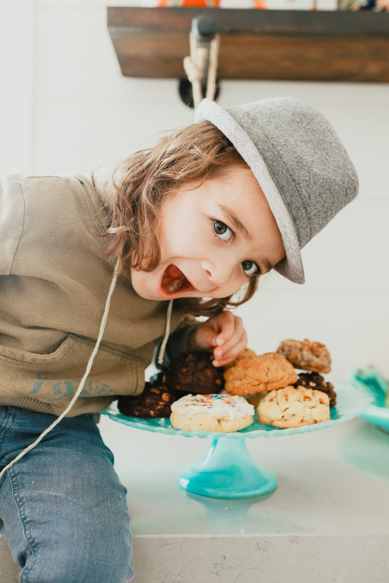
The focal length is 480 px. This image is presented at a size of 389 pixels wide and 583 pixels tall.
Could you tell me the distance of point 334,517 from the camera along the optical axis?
666mm

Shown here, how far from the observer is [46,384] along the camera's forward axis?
2.39 feet

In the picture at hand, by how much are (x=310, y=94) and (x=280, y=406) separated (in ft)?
2.94

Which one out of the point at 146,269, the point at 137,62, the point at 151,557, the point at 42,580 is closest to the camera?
the point at 42,580

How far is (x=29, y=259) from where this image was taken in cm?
71

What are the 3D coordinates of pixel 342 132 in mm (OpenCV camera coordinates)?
(384, -413, 1250)

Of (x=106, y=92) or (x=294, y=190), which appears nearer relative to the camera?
(x=294, y=190)

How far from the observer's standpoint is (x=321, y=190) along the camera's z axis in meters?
0.64

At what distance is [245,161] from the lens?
2.23 ft

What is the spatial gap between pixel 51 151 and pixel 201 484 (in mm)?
910

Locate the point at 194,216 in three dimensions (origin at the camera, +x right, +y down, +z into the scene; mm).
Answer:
(1, -105, 674)

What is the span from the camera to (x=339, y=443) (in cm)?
99

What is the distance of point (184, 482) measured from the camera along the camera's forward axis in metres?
0.76

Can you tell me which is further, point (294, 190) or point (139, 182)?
point (139, 182)

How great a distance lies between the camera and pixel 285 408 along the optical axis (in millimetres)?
682

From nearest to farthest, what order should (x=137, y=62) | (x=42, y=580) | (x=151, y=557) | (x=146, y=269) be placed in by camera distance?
(x=42, y=580) < (x=151, y=557) < (x=146, y=269) < (x=137, y=62)

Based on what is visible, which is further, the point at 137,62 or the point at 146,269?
the point at 137,62

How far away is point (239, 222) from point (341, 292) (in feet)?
2.33

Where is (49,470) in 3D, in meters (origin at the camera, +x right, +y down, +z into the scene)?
(-0.19, 0.24, 0.64)

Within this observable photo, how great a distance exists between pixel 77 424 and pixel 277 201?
1.57 ft

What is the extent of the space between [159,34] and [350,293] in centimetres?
78

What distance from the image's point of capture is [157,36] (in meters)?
1.01

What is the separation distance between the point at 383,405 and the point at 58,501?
2.44 feet
